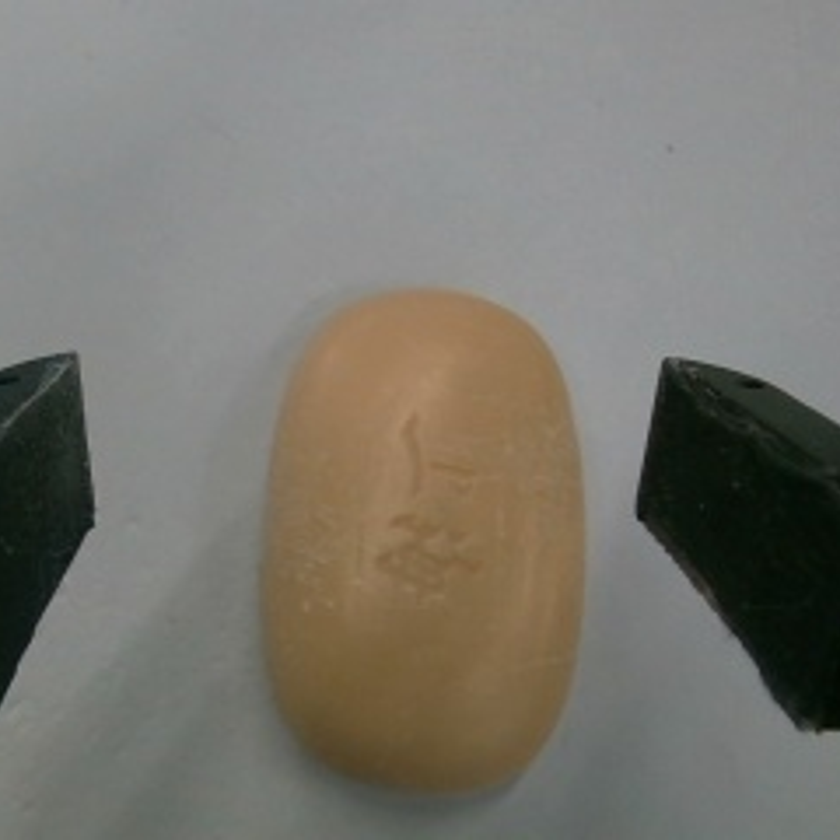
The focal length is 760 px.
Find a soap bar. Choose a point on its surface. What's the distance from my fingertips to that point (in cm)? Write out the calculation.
Where the fingertips would meet: pixel (352, 387), depth: about 10.8 cm
Soap bar: pixel (425, 533), depth: about 13.1 cm
Forward = object depth - fingertip depth = 13.1 - 10.8 = 2.3 cm
Right of the fingertips: about 1.4 cm
Down from the fingertips: about 2.4 cm
Straight-line distance = sqrt(forward^2 + right^2 + down^2) = sqrt(2.3^2 + 1.4^2 + 2.4^2) = 3.6 cm
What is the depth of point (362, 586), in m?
0.129
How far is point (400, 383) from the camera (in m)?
0.140
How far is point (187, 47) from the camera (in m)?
0.190
